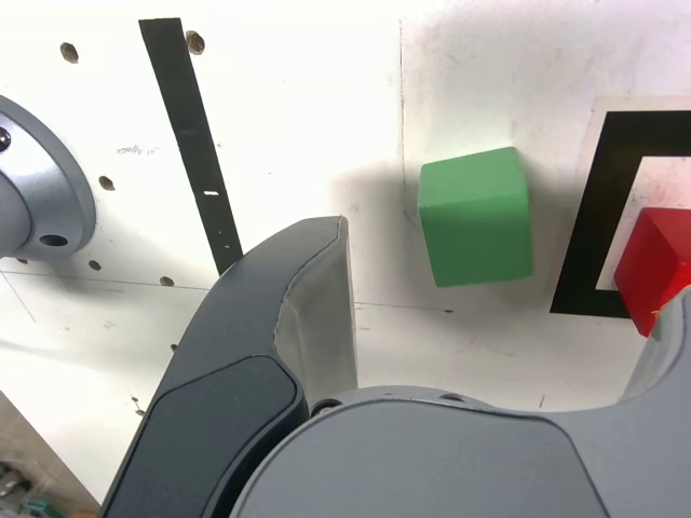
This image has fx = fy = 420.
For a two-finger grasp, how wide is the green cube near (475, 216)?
0.039 meters
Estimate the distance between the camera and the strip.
0.210 meters
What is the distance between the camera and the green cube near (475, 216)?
0.156 meters
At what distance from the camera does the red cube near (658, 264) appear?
0.165 meters
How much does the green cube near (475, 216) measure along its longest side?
0.055 meters
